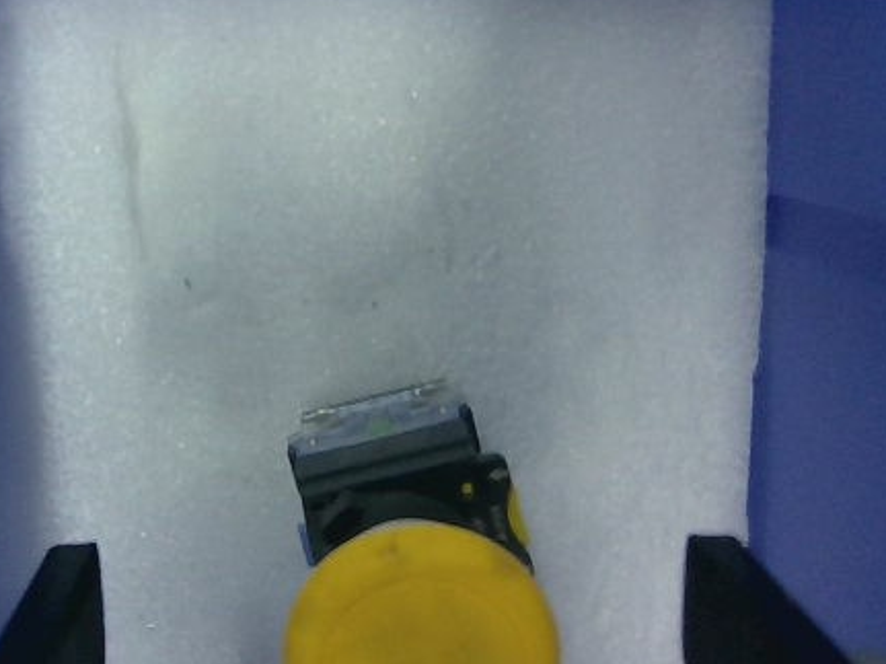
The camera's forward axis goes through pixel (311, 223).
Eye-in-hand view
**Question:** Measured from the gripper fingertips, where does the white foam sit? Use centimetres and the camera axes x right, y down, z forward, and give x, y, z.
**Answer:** (-2.3, -6.5, 3.9)

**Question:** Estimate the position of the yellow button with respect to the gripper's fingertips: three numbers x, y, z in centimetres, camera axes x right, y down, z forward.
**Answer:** (0.2, -0.4, -3.3)

